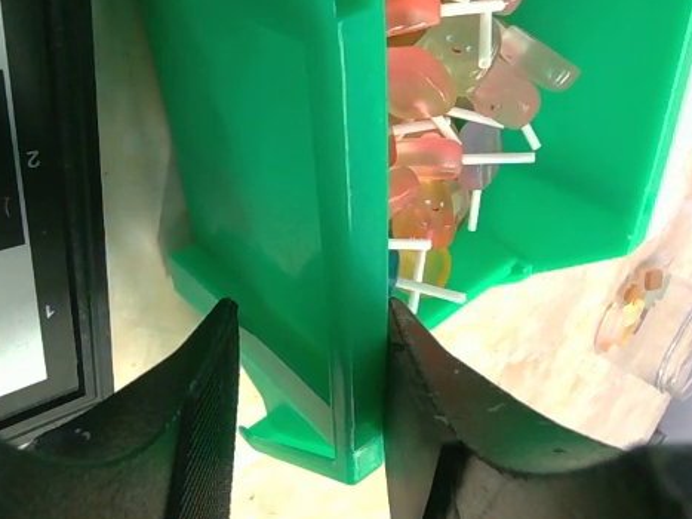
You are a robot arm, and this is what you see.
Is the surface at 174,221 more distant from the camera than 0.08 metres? yes
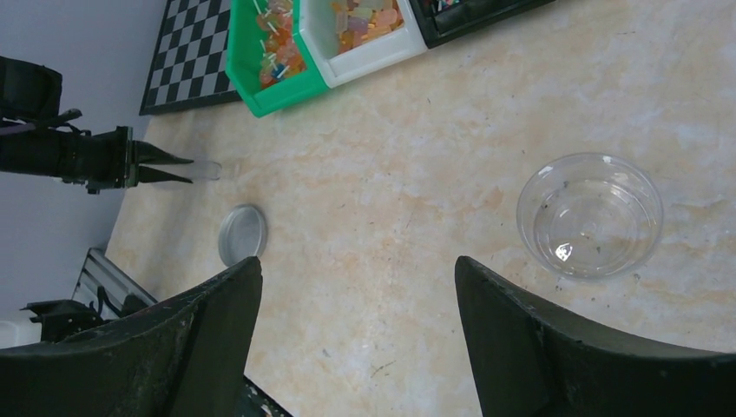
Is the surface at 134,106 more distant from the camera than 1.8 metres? no
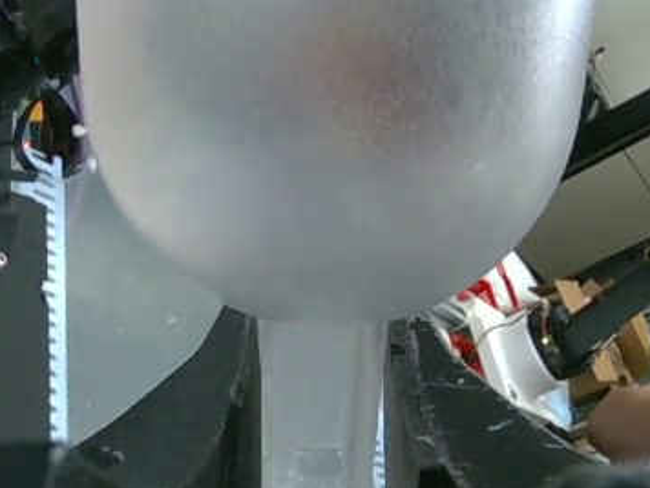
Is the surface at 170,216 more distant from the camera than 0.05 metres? yes
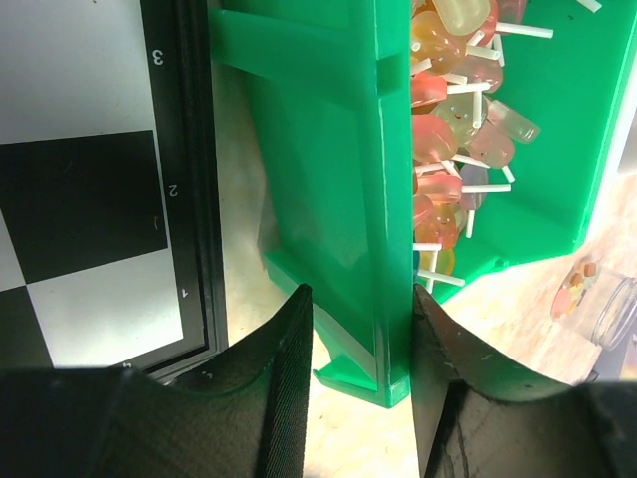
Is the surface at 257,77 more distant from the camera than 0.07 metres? yes
